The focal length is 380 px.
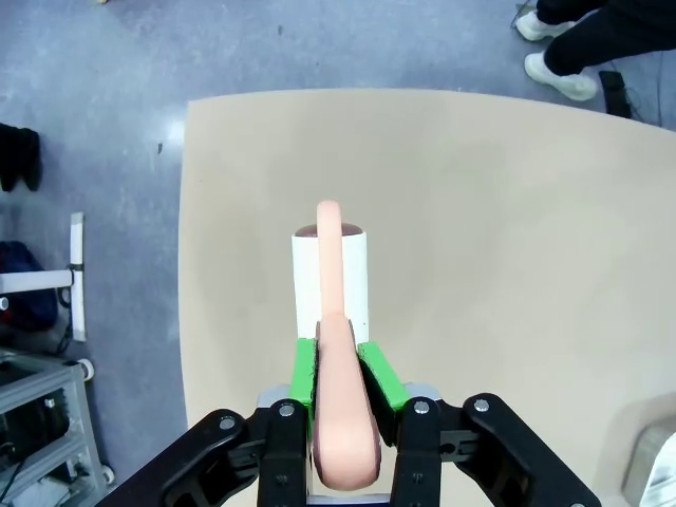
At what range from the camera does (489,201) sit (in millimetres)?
337

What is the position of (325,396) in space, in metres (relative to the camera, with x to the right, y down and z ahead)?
(-0.004, 0.045, 0.120)

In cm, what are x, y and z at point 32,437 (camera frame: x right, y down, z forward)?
(-104.8, 61.2, 91.1)

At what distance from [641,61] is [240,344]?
182.5cm

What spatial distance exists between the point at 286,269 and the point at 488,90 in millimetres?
1140

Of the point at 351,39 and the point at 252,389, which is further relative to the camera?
the point at 351,39

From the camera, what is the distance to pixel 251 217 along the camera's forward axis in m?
0.347

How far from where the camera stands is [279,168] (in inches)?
13.62

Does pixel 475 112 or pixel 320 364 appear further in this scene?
pixel 475 112

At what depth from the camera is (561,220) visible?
1.096ft

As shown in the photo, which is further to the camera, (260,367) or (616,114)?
(616,114)

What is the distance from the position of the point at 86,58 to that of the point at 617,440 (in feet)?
6.620

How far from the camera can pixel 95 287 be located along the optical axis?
122.3 cm

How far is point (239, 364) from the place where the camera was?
1.137 feet

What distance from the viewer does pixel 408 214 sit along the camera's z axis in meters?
0.340

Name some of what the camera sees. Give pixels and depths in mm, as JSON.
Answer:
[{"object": "bare tabletop", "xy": [507, 242], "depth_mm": 336}]

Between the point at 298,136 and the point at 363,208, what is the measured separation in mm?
92

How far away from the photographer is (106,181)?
1.231m
